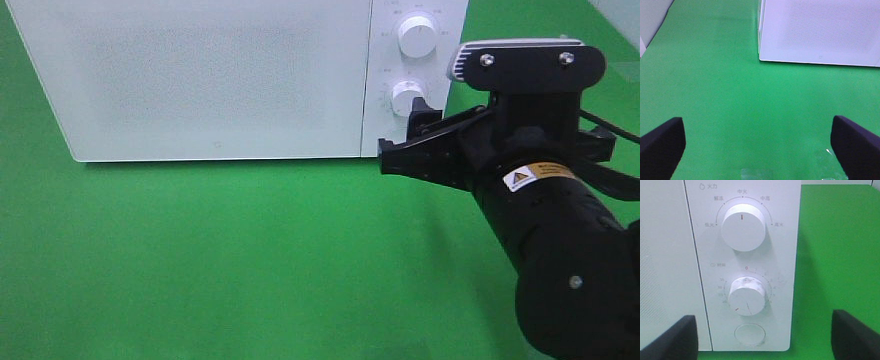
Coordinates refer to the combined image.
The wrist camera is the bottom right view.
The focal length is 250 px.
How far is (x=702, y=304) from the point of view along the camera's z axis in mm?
262

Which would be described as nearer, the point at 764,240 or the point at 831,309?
the point at 764,240

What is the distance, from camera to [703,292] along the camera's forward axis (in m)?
0.256

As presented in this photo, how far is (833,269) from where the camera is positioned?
0.474 m

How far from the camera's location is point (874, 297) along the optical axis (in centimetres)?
40.5

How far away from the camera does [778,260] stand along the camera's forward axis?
23.2 centimetres

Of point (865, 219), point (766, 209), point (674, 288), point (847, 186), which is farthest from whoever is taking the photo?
point (847, 186)

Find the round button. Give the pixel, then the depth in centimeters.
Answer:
[749,334], 28.5 centimeters

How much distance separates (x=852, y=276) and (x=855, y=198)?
19.13 inches

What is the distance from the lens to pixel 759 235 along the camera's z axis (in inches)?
7.94

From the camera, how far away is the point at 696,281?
0.247m

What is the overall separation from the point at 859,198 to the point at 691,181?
2.534ft

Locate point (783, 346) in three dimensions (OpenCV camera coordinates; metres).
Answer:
(0.027, 0.091, 0.295)

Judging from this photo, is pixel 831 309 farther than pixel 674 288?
Yes

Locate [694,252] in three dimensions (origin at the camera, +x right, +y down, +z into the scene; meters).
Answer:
(-0.061, -0.016, 0.229)

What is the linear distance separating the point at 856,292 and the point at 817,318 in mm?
99

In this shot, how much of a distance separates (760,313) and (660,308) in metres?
0.107

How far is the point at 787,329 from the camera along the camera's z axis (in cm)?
28.2
